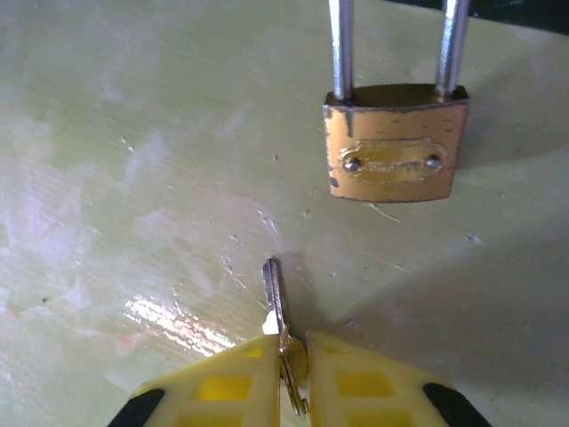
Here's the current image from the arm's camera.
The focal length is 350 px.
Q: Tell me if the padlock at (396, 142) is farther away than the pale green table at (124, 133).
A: No.
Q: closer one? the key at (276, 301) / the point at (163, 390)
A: The point at (163, 390).
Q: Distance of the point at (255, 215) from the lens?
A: ~10.2 centimetres.
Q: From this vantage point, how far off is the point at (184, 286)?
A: ~10.4 centimetres.
